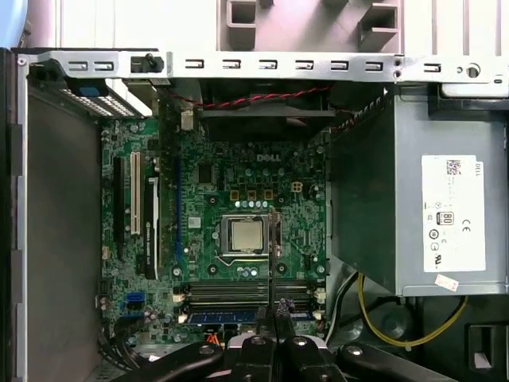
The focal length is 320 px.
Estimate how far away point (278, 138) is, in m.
0.297
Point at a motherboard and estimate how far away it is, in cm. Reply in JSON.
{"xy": [200, 210], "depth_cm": 34.6}
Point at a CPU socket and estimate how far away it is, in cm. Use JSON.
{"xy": [244, 232], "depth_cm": 34.2}
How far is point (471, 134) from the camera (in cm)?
21.2
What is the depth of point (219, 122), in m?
0.222
